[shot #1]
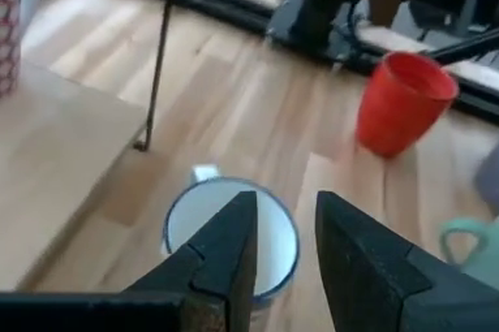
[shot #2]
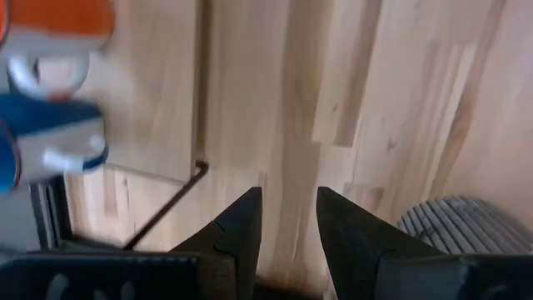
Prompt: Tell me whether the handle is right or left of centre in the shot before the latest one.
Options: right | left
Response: right

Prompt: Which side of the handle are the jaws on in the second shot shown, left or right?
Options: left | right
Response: right

